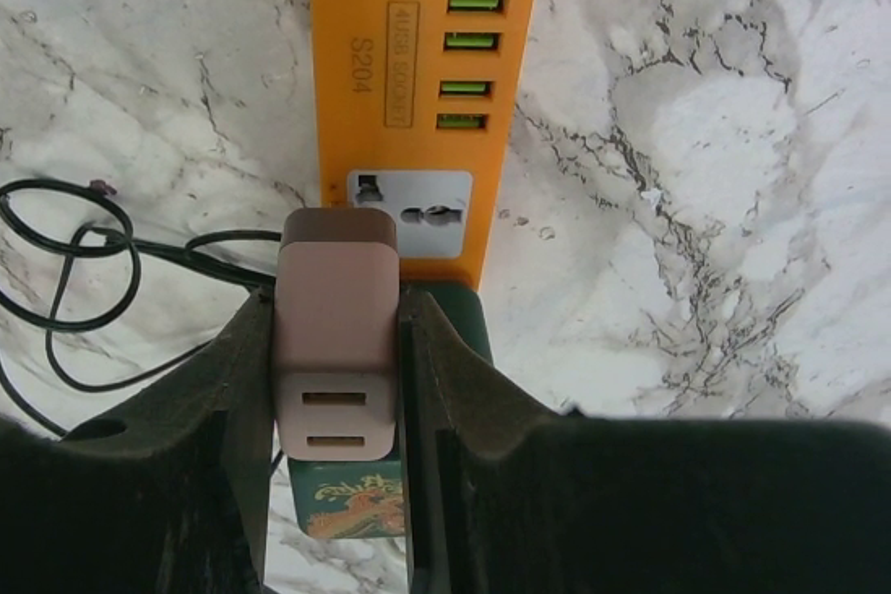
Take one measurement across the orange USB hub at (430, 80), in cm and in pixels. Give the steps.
Physical size: about 4.8 cm
Endpoints: (315, 65), (514, 92)
Size in the image = sqrt((514 - 315)^2 + (92 - 65)^2) = 201 px
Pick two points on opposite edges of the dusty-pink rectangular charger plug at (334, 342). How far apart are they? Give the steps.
Physical size: about 5.5 cm
Endpoints: (333, 460), (337, 210)
Size in the image = sqrt((337 - 333)^2 + (460 - 210)^2) = 250 px
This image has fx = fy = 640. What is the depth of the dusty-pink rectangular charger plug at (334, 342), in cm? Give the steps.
Distance = focal length * physical size / size in the image = 640 * 5.5 / 250 = 14.1 cm
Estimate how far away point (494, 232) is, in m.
0.23
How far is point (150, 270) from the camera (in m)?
0.24
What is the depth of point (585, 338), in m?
0.28
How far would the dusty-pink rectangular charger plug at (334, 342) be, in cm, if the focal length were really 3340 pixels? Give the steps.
Distance = focal length * physical size / size in the image = 3340 * 5.5 / 250 = 73.5 cm
